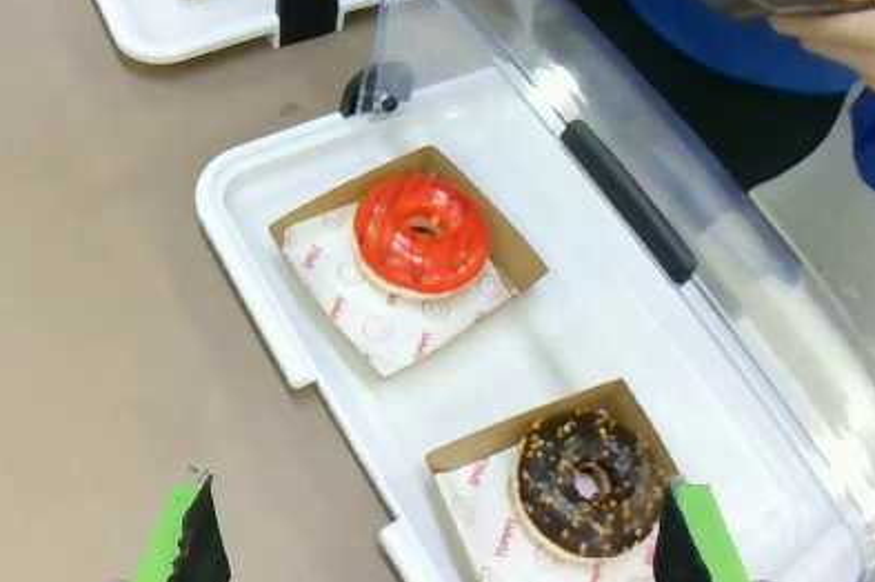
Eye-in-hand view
Knock the red donut at (425, 238) into the chocolate donut at (587, 485): which way does the chocolate donut at (587, 485) go on camera, right or left?
Options: right | left
right
If you slide a sheet of paper up over the printed photo from its bottom edge, which of the chocolate donut at (587, 485) or the red donut at (425, 238) gets hidden first?
Options: the red donut | the chocolate donut
the chocolate donut
Cutting a strip off one side of this photo to lose the chocolate donut at (587, 485) but keep the red donut at (425, 238), which side should I cut, left or right?
Options: right | left
right
